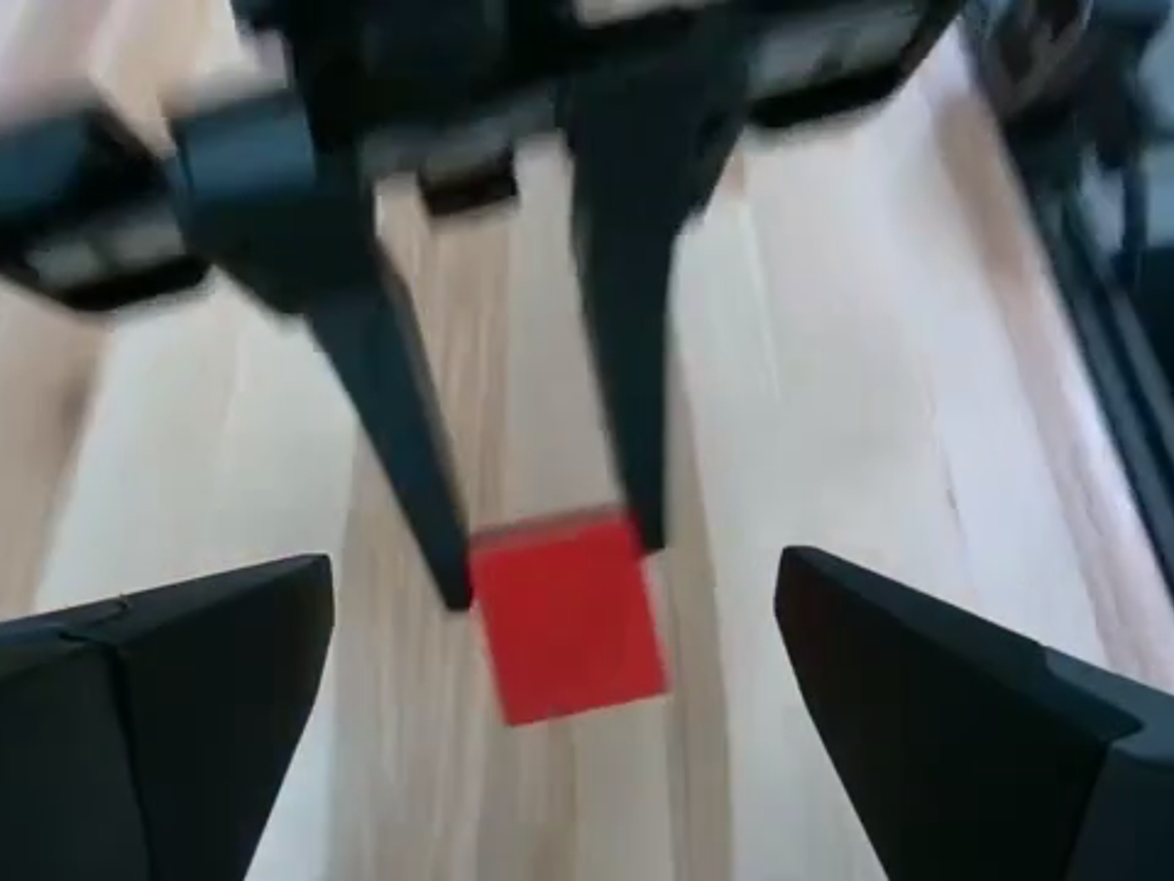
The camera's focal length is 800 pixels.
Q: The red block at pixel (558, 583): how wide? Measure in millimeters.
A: About 28 millimeters
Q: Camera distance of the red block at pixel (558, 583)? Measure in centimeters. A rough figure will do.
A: About 13 centimeters
